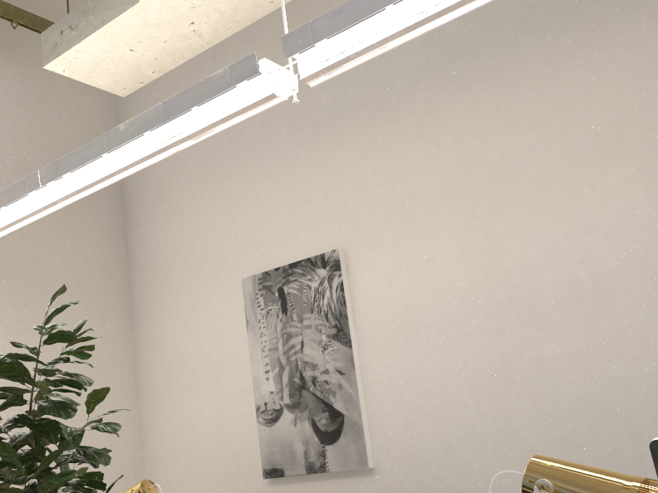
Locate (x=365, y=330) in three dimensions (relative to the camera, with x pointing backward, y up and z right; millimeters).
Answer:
(-3936, -453, 198)

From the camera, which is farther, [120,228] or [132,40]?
[120,228]

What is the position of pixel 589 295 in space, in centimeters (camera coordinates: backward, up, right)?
(-327, -22, 116)

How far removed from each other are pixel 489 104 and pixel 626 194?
2.71 feet

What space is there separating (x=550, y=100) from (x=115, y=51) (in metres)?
2.00

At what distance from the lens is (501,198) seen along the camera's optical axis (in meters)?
3.58

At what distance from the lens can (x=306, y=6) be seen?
4501 millimetres

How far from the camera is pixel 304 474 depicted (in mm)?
3987

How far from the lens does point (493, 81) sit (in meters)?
3.69

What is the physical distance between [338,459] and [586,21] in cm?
248

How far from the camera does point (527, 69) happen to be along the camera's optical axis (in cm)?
359

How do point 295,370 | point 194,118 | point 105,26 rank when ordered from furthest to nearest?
point 295,370 > point 105,26 > point 194,118

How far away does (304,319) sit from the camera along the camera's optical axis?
163 inches

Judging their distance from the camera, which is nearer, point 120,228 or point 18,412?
point 18,412

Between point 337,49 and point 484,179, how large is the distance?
1.62 meters

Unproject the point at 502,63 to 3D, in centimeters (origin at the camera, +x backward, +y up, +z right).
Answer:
(-368, 90, 85)

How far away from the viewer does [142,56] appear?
3.36 meters

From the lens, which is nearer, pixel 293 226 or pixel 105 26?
pixel 105 26

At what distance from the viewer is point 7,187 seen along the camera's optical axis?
3.11 meters

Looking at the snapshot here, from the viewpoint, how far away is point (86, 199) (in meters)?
5.04

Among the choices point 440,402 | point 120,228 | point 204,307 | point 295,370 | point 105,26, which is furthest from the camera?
point 120,228

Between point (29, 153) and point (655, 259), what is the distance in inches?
148

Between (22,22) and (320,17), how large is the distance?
3.23 m
